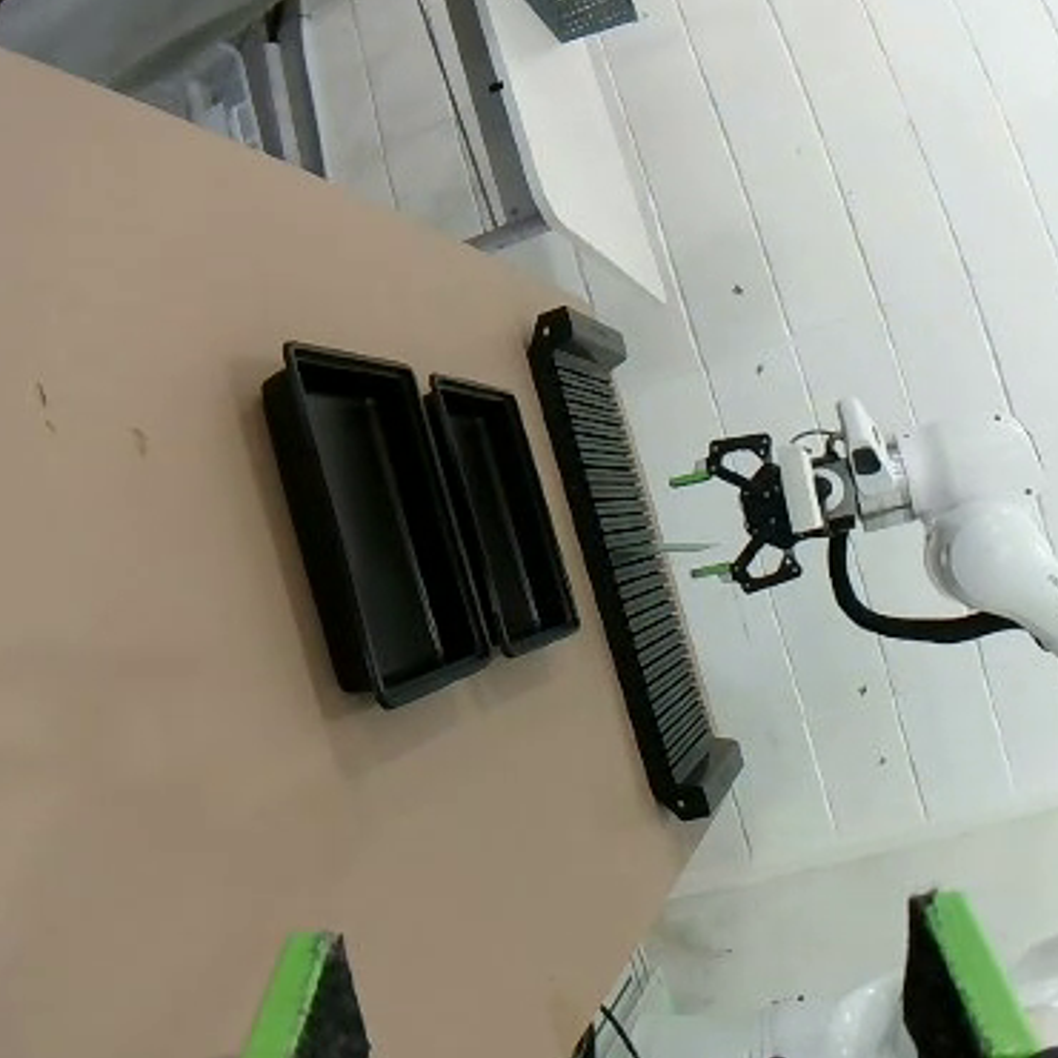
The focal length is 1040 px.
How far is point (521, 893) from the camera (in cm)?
62.5
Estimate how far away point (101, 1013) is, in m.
0.300
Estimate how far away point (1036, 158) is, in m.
1.898
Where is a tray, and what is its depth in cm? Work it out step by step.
Location: (350, 430)
Edges: (326, 349), (421, 697)
Apparent size = sqrt((421 - 326)^2 + (697 - 349)^2) = 361 px
Real size: about 18.8 cm
Depth = focal length * real size / apparent size = 1040 * 18.8 / 361 = 54.2 cm
